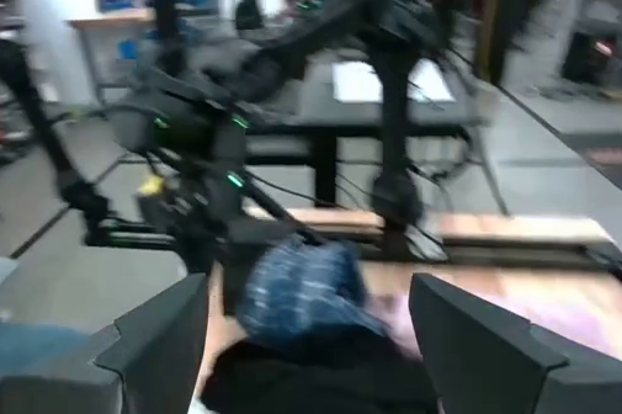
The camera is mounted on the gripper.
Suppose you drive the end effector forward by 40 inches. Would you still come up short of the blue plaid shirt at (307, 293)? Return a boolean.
False
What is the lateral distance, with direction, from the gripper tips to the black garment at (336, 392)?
Right: 6.3 centimeters.
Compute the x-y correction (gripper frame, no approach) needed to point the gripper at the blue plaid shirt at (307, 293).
Right: 3.9 centimeters / down: 22.1 centimeters.
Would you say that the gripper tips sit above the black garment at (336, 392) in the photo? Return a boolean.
True.
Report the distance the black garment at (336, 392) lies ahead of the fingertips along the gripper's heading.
~25.3 centimeters.
